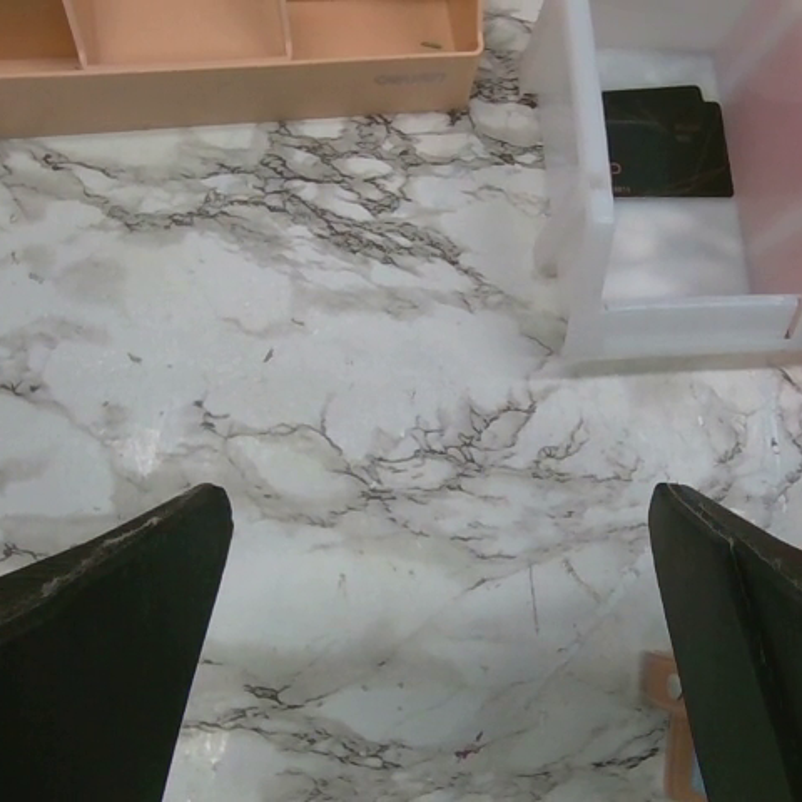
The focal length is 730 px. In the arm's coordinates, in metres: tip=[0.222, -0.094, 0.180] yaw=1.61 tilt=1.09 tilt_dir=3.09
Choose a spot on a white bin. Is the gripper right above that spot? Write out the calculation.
White bin: pixel (694, 274)
Spot straight below the gripper: (389, 534)
Error right in the image: about 0.146 m
Error up in the image: about 0.126 m
Image right, in the arm's axes = (cos(yaw), sin(yaw)) = (cos(1.61), sin(1.61)) = (-0.039, 0.999)
Image up, in the arm's axes = (-sin(yaw), cos(yaw)) = (-0.999, -0.039)
Move = error right * image right + error up * image up = 0.146 * (-0.039, 0.999) + 0.126 * (-0.999, -0.039) = (-0.132, 0.141) m
New position = tip + move = (0.222, -0.094) + (-0.132, 0.141) = (0.090, 0.047) m
Length of the move = sqrt((-0.132)^2 + 0.141^2) = 0.193 m
Lined up (within 0.02 m)? 0.193 >= 0.02, so no
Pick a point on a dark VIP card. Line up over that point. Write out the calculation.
Dark VIP card: pixel (665, 124)
Spot straight below the gripper: (389, 534)
Error right in the image: about 0.134 m
Error up in the image: about 0.204 m
Image right, in the arm's axes = (cos(yaw), sin(yaw)) = (cos(1.61), sin(1.61)) = (-0.039, 0.999)
Image up, in the arm's axes = (-sin(yaw), cos(yaw)) = (-0.999, -0.039)
Move = error right * image right + error up * image up = 0.134 * (-0.039, 0.999) + 0.204 * (-0.999, -0.039) = (-0.209, 0.126) m
New position = tip + move = (0.222, -0.094) + (-0.209, 0.126) = (0.013, 0.032) m
Length of the move = sqrt((-0.209)^2 + 0.126^2) = 0.244 m
Lined up before the move (within 0.02 m)? 0.244 >= 0.02, so no
